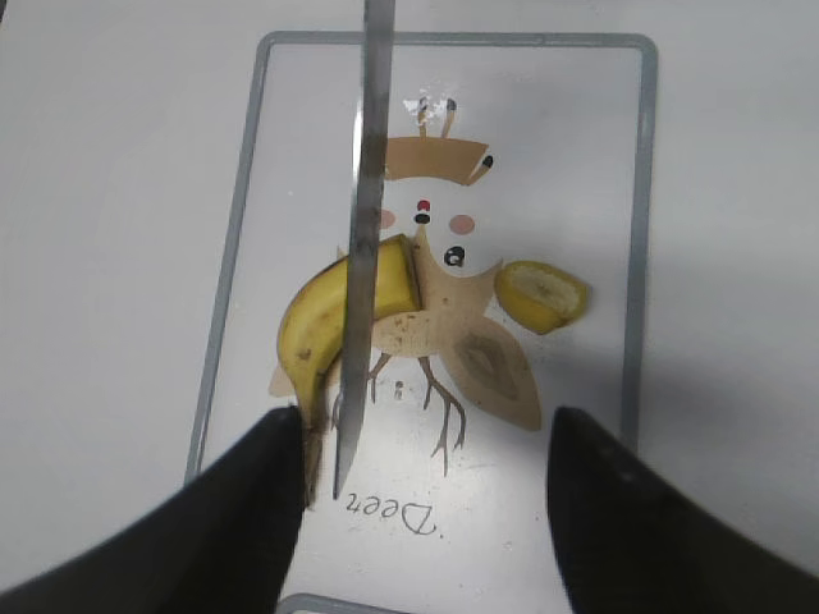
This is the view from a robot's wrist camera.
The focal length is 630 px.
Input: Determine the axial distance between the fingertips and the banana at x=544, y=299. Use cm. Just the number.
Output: 17.2
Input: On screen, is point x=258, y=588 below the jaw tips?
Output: yes
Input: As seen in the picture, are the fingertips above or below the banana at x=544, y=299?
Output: below
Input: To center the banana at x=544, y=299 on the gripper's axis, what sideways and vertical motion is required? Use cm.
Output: right by 5.8, then down by 3.6
